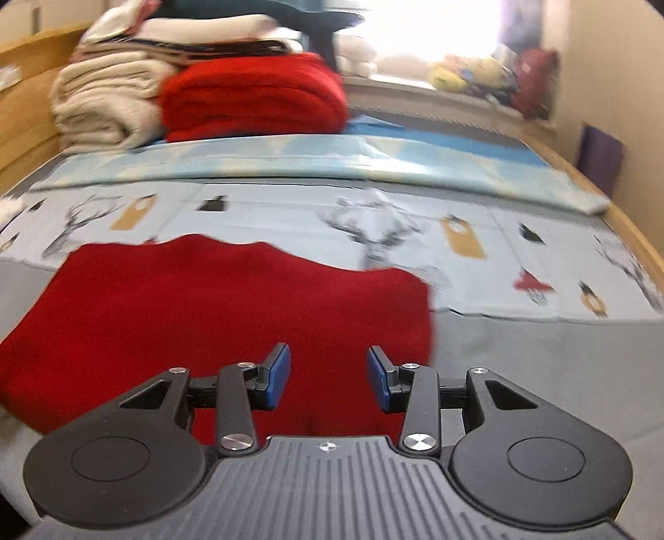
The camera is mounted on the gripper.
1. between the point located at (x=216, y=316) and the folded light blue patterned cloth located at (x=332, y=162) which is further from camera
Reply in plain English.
The folded light blue patterned cloth is the more distant one.
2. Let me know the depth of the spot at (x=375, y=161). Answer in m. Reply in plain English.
About 0.684 m.
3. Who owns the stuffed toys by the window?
Can't tell from the photo.
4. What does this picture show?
A two-fingered gripper is in front of a red cloth spread on a padded surface, with a stack of folded fabrics and a bright window behind it.
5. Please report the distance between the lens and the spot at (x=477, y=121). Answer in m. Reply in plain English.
It's about 1.133 m away.
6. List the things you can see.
A gripper, red cloths, rolled cream cloths, a light blue patterned cloth, a sheet printed with deer and lanterns, and some soft toys by a window.
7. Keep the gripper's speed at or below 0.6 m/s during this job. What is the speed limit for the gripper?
0.6 m/s
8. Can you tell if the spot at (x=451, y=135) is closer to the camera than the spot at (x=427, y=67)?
yes
